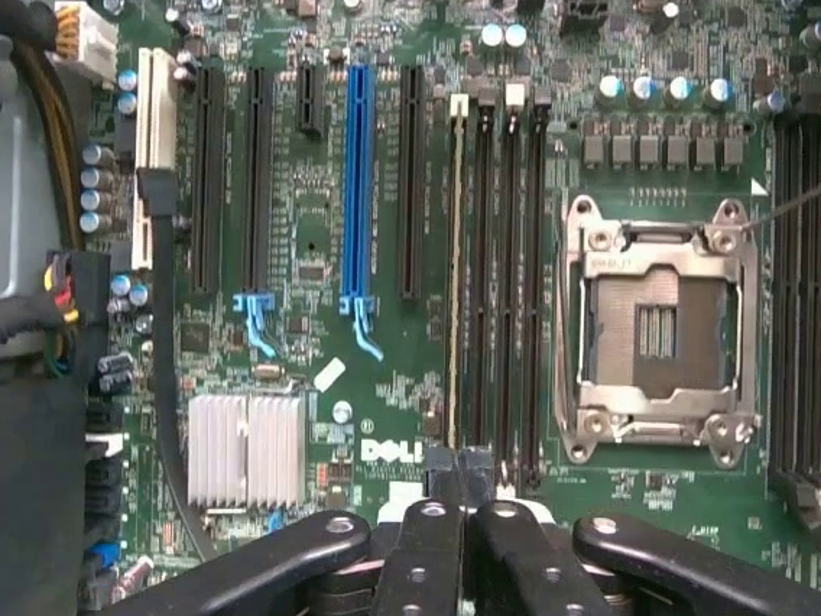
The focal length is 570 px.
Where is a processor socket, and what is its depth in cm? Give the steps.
Pixel: (661, 300)
Edges: (656, 442), (662, 222)
Apparent size = sqrt((662 - 656)^2 + (442 - 222)^2) = 220 px
Real size ≈ 8.3 cm
Distance = focal length * real size / apparent size = 570 * 8.3 / 220 = 21.5 cm
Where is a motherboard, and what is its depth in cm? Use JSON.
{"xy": [477, 187], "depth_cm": 22.2}
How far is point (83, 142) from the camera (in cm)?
22.9
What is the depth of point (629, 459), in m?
0.22
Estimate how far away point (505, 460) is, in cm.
21.8
